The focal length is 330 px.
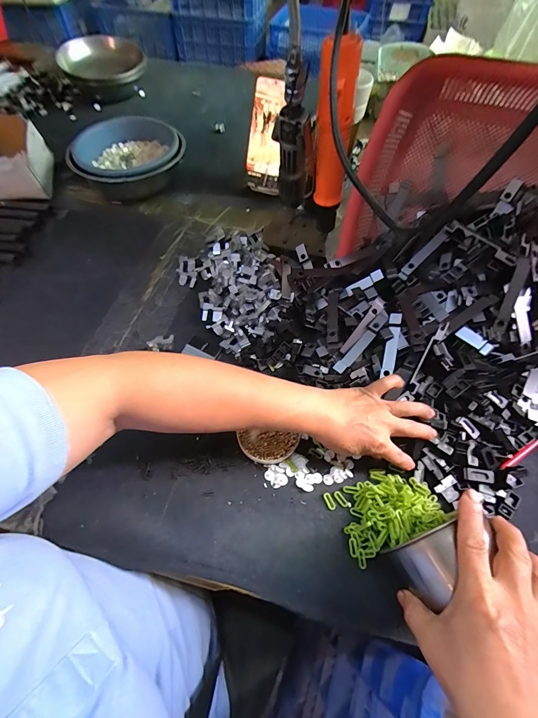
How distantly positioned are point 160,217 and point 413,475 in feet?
2.022

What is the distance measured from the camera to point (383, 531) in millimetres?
324

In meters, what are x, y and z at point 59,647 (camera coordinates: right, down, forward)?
(-0.130, 0.179, 0.186)

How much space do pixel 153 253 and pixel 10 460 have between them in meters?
0.480

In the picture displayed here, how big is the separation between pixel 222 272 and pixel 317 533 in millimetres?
376

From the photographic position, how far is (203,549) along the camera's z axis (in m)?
0.326

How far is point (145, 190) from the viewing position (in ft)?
2.131

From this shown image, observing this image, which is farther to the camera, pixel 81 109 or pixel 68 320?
pixel 81 109

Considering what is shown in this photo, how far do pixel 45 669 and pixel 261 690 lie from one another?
0.343 meters

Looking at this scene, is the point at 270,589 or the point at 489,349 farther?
the point at 489,349

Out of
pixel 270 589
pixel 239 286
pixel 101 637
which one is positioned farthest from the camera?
pixel 239 286

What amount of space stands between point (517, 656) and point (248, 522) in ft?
0.754

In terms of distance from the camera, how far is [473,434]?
0.395 m

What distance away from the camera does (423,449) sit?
0.387 metres

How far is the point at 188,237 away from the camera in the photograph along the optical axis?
621mm

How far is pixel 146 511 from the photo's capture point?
0.346m

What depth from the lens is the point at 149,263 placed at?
576 millimetres

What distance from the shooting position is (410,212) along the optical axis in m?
0.534

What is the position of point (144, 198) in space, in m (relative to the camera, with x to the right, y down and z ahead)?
(-0.252, -0.319, 0.670)

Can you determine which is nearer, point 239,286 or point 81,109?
point 239,286

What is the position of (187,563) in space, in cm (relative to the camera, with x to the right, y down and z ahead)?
(-8.4, 21.1, 31.8)

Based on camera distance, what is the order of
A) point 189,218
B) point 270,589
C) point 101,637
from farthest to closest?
point 189,218
point 270,589
point 101,637

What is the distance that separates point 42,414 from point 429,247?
491 mm
